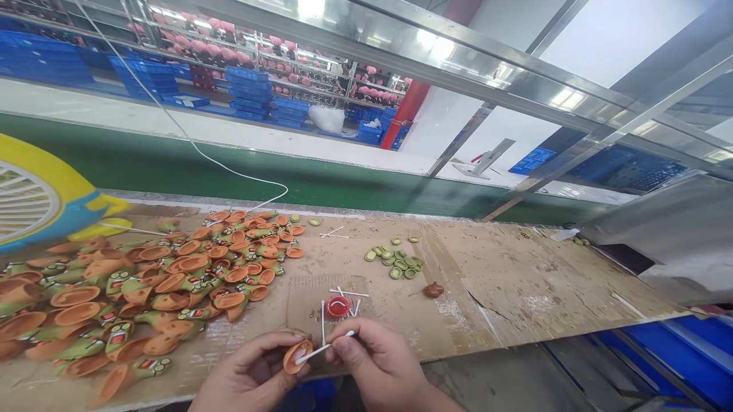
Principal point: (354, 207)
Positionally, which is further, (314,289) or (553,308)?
(553,308)

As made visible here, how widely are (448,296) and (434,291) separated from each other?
56 mm

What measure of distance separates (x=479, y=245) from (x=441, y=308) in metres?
0.327

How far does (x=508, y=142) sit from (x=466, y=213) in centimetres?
76.0

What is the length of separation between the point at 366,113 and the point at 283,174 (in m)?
5.504

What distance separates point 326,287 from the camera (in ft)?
1.146

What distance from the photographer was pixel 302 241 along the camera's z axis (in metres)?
0.428

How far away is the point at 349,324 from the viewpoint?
191 millimetres

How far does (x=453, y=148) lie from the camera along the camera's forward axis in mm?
849

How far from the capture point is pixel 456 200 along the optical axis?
1.358m

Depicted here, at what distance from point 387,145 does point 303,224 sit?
184.4 cm

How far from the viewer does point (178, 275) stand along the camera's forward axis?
0.270 m

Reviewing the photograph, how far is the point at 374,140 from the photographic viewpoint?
3.374 metres

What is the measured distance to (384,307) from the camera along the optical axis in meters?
0.342

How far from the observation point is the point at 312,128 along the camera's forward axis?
10.683ft

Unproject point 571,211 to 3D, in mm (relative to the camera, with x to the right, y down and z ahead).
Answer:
(1722, 39, 1421)

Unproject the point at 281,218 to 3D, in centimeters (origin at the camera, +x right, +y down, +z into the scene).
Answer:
(-18.3, 3.8, 44.7)

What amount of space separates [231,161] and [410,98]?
5.194 feet

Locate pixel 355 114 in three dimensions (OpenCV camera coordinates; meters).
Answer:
(0.007, -3.284, 4.780)
